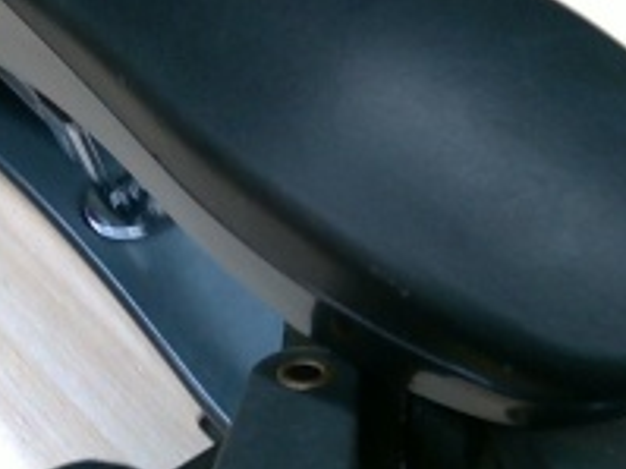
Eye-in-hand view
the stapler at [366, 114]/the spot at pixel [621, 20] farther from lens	The spot at pixel [621, 20].
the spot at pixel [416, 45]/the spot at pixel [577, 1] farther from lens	The spot at pixel [577, 1].
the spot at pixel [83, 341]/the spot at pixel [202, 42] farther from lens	The spot at pixel [83, 341].
